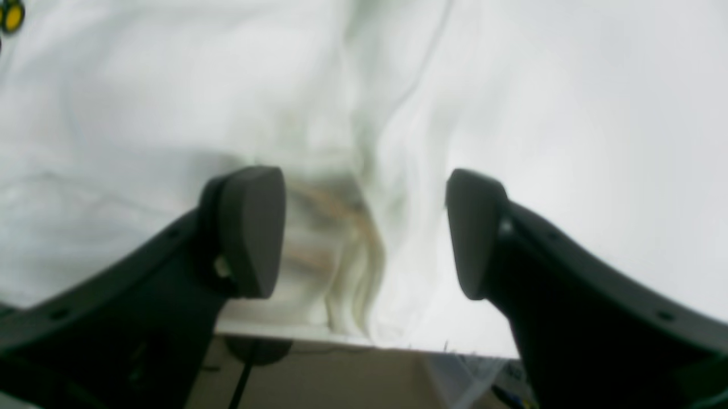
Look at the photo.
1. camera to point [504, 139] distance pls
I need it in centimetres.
24.8 centimetres.
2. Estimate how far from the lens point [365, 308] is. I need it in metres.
0.220 metres.
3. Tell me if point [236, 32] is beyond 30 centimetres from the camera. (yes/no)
No.
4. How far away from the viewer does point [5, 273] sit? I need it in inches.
7.8 inches.
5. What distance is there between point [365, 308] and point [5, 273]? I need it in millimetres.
237 millimetres.
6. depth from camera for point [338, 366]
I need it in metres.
1.054 metres.
